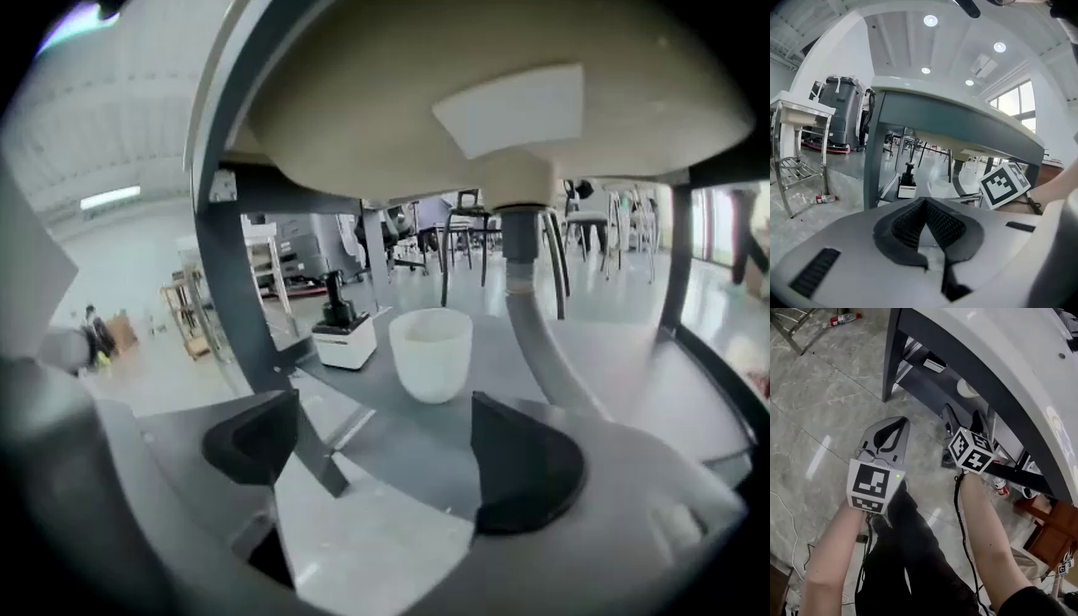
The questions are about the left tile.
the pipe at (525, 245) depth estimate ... 14.5 centimetres
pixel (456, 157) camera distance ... 11.3 centimetres
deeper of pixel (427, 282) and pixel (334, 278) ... Pixel (427, 282)
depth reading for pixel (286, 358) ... 28.9 centimetres
